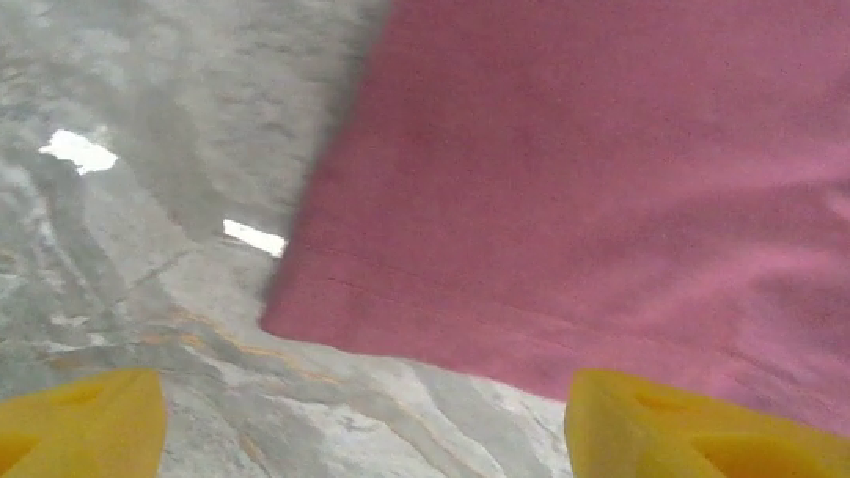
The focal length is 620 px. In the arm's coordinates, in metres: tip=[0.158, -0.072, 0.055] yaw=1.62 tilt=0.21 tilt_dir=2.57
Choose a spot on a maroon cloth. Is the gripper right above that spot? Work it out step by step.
Maroon cloth: at (586, 169)
Spot straight below the gripper: (338, 275)
Error right in the image ~ 0.054 m
Error up in the image ~ 0.021 m
Image right, in the arm's axes = (cos(yaw), sin(yaw)) = (cos(1.62), sin(1.62)) = (-0.049, 0.999)
Image up, in the arm's axes = (-sin(yaw), cos(yaw)) = (-0.999, -0.049)
Move = error right * image right + error up * image up = 0.054 * (-0.049, 0.999) + 0.021 * (-0.999, -0.049) = (-0.024, 0.053) m
New position = tip + move = (0.158, -0.072) + (-0.024, 0.053) = (0.134, -0.019) m
Distance to move = sqrt((-0.024)**2 + 0.053**2) = 0.058 m
Lined up (within 0.02 m)? 0.058 >= 0.02, so no
